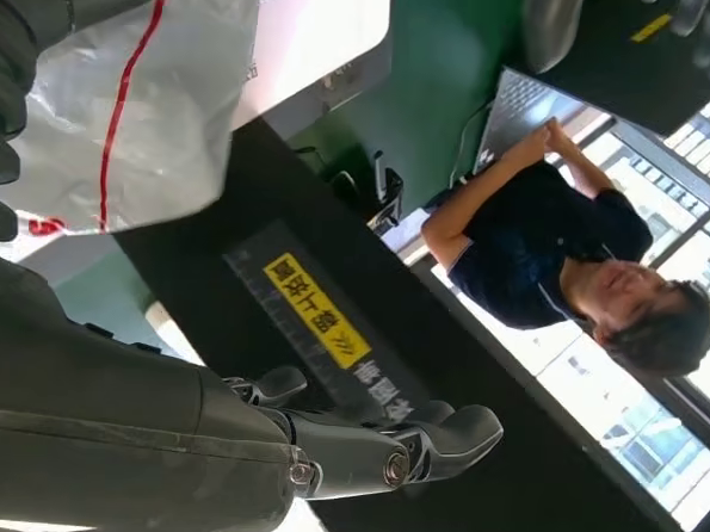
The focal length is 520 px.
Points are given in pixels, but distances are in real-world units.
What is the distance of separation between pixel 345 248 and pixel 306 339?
0.07m

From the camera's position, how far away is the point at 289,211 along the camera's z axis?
1.273ft

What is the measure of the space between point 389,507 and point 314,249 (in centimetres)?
17.9

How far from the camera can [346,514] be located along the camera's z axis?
0.962 ft

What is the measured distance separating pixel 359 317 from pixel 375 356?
2.9 cm

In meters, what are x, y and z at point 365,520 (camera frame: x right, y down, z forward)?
(0.006, 0.147, 0.291)

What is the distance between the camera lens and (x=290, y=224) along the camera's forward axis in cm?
38.3

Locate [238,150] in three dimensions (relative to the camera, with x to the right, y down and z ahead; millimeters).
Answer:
(-92, -91, 411)

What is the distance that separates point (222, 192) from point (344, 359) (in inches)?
6.36

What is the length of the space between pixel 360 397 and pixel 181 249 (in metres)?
0.17

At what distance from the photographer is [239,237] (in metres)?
0.38

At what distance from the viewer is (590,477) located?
29.3 cm

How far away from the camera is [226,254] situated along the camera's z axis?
14.73 inches

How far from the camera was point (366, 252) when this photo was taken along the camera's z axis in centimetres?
37.2

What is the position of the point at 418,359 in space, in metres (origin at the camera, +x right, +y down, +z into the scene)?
(0.041, 0.061, 0.334)

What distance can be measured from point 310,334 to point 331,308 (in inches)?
0.90

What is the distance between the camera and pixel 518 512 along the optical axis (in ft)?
0.94

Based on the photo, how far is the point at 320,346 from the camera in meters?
0.34
